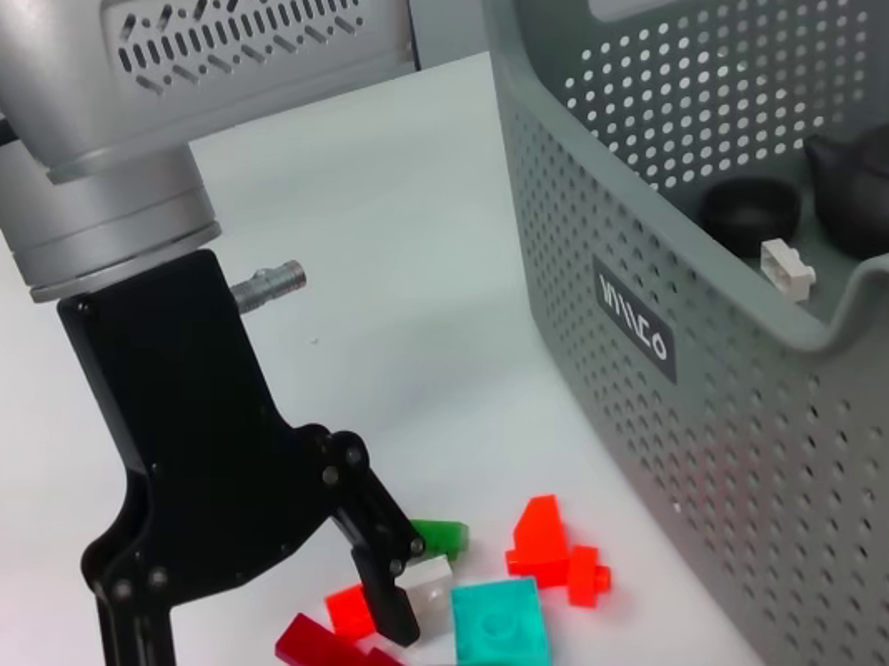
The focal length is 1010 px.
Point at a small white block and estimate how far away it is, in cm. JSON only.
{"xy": [786, 268], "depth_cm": 47.6}
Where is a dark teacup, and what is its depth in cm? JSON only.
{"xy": [744, 208], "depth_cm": 51.5}
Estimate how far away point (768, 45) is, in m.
0.497
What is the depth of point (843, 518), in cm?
25.2
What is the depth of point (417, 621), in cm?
37.6
